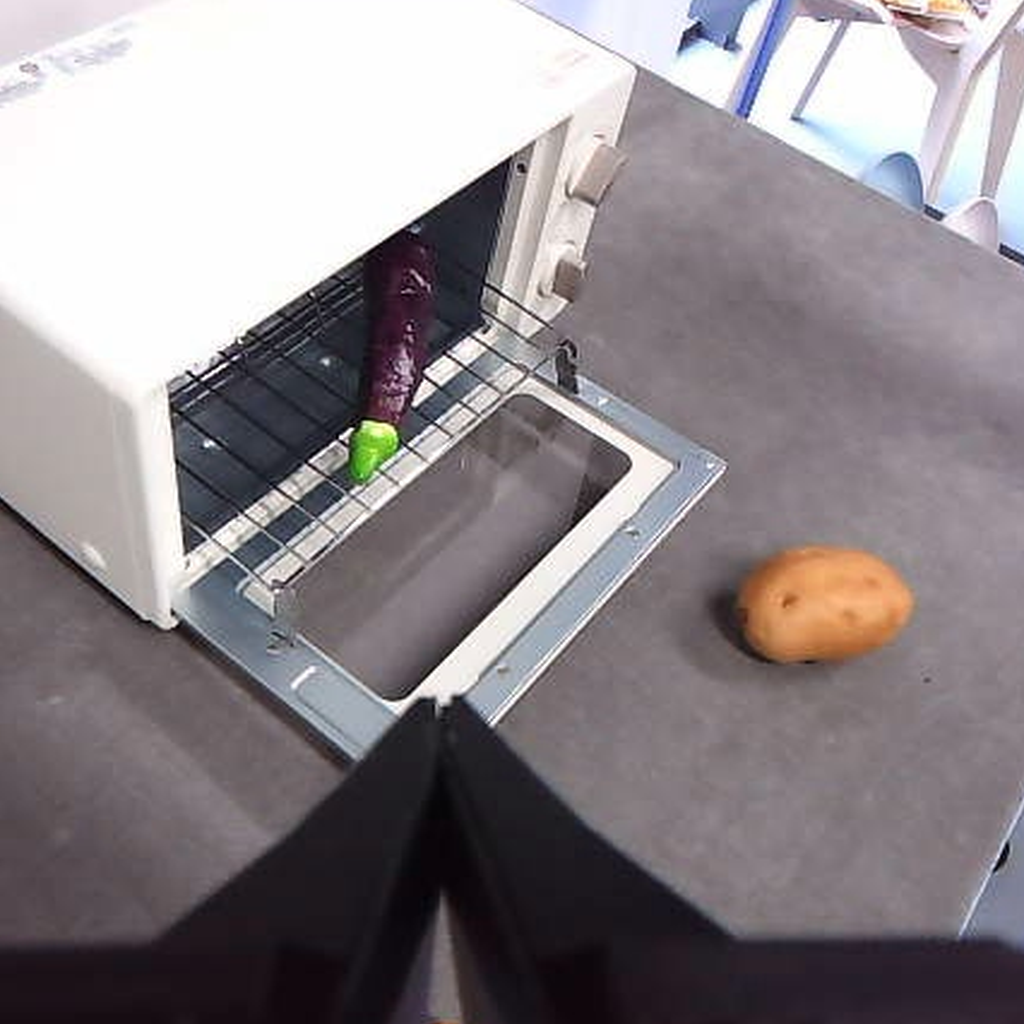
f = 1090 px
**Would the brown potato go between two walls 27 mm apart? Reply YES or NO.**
NO

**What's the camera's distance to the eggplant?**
568 mm

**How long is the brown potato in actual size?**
94 mm

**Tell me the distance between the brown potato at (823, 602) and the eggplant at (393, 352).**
264 mm

